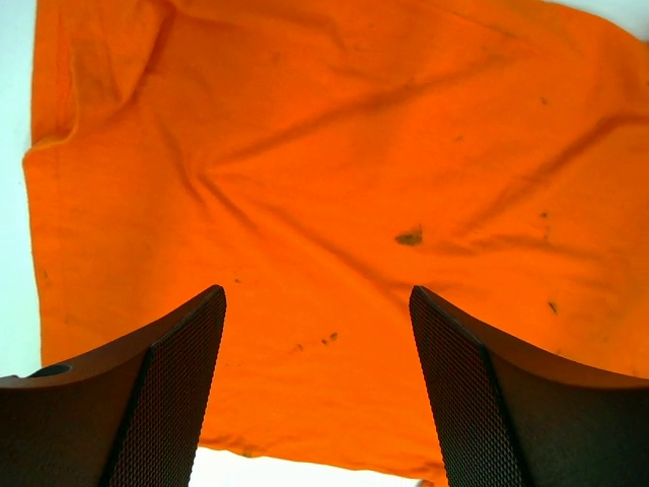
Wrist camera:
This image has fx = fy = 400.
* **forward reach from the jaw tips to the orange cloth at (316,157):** 5.7 inches
